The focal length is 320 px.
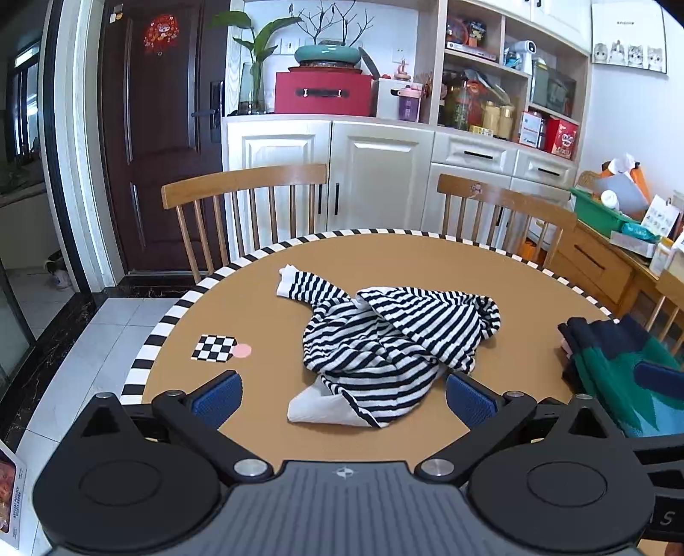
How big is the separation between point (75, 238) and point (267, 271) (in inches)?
76.18

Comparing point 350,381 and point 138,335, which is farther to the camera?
point 138,335

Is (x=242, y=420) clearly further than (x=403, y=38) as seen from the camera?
No

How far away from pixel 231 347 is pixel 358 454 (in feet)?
0.759

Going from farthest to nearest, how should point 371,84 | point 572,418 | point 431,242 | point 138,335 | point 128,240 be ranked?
1. point 128,240
2. point 138,335
3. point 371,84
4. point 431,242
5. point 572,418

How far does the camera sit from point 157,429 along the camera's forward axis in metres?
0.082

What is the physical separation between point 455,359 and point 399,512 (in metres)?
0.358

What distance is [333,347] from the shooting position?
1.336 feet

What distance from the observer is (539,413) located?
0.083m

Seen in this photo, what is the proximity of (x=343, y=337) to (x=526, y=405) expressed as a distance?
341 millimetres

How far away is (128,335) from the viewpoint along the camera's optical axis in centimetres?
144.4

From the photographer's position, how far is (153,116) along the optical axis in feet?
4.753

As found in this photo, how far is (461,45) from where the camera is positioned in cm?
104.4

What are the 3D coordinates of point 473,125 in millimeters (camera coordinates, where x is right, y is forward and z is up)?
(616, 1291, 828)

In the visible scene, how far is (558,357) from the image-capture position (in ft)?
1.481

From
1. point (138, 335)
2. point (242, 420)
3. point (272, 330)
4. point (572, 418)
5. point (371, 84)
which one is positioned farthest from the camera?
point (138, 335)

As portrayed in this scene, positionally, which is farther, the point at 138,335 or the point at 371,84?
the point at 138,335

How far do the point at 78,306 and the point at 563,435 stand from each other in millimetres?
2416

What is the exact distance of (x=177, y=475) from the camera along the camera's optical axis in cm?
5.1

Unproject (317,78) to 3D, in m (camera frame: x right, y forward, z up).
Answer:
(-0.119, 1.104, 0.910)

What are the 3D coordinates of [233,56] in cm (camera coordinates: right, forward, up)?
(-56.4, 118.3, 120.3)

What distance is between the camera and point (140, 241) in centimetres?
184.8

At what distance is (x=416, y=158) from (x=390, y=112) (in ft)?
0.804
